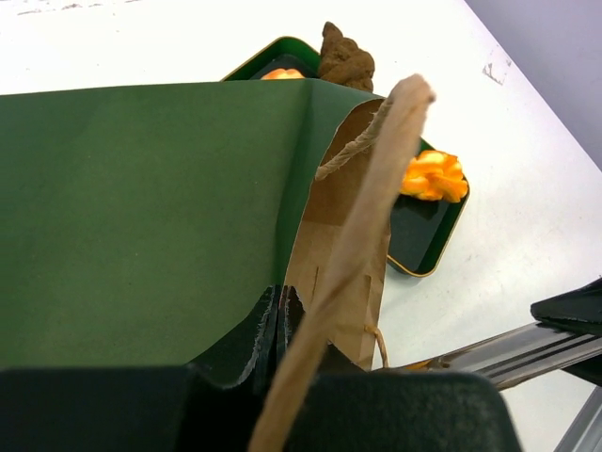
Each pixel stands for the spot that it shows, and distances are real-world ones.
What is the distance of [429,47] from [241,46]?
330 millimetres

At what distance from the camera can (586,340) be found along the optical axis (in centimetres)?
19.0

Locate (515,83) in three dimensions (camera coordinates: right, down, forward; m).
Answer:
(0.381, -0.265, 0.661)

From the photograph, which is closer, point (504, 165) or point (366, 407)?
point (366, 407)

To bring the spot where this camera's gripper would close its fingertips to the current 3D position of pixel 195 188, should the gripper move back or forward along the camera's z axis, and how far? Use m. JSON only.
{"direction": "forward", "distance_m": 0.038}

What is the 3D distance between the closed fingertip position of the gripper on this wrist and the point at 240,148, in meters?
0.08

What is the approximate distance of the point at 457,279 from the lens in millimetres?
439

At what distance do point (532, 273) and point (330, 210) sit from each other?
39.1 cm

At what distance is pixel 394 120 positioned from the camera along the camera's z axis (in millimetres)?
111

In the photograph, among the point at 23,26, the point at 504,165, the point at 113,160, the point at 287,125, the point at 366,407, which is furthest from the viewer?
the point at 504,165

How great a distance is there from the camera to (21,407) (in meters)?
0.03

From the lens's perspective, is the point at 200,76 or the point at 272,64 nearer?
the point at 200,76

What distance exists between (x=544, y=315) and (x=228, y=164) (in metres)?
0.19

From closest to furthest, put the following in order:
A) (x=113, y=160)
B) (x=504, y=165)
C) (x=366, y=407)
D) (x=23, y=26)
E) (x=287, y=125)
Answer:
(x=366, y=407), (x=287, y=125), (x=113, y=160), (x=23, y=26), (x=504, y=165)

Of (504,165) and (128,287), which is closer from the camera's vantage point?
(128,287)

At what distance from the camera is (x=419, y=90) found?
0.11 m

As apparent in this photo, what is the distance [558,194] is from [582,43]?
0.29 m

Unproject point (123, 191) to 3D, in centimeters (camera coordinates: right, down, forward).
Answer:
(-9.9, -2.0, 19.7)

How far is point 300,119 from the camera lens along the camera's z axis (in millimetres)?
175

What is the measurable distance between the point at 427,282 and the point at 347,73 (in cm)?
25.8

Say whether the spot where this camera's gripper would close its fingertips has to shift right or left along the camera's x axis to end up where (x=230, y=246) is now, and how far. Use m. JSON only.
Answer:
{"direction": "left", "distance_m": 0.028}

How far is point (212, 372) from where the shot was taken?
0.07 m

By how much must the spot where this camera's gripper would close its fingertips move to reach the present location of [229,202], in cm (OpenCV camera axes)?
(-3.0, -3.7, 3.2)

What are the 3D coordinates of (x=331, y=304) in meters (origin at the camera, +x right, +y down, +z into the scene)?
(0.007, 0.021, 0.104)

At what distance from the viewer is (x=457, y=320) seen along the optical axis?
416 millimetres

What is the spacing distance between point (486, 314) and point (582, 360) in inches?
10.15

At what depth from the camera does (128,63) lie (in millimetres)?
395
